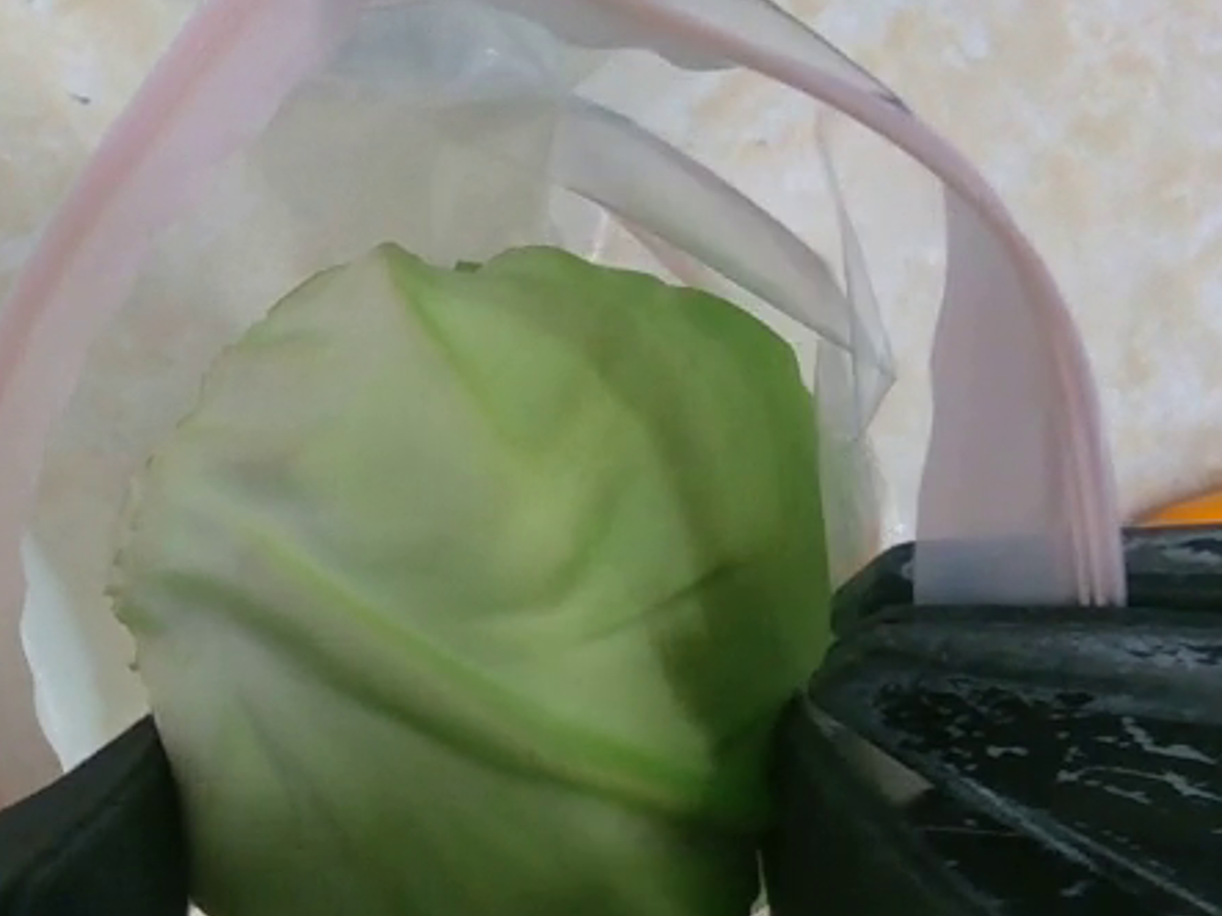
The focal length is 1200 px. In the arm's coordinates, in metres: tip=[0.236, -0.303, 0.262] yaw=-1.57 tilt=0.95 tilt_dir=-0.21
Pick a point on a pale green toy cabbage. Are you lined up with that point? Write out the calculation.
Pale green toy cabbage: pixel (475, 561)
Spot straight below the gripper: (491, 717)
Gap right in the picture ≈ -0.013 m
Gap up in the picture ≈ 0.017 m
Picture right, in the arm's axes = (cos(yaw), sin(yaw)) = (cos(-1.57), sin(-1.57)) = (0.001, -1.000)
Picture up, in the arm's axes = (-sin(yaw), cos(yaw)) = (1.000, 0.001)
Move = gap right × picture right + gap up × picture up = -0.013 × (0.001, -1.000) + 0.017 × (1.000, 0.001) = (0.017, 0.013) m
Target = tip + move = (0.236, -0.303) + (0.017, 0.013) = (0.253, -0.290) m
Distance to move = √(0.017² + 0.013²) = 0.021 m
Lined up (within 0.02 m)? 0.021 ≥ 0.02, so no
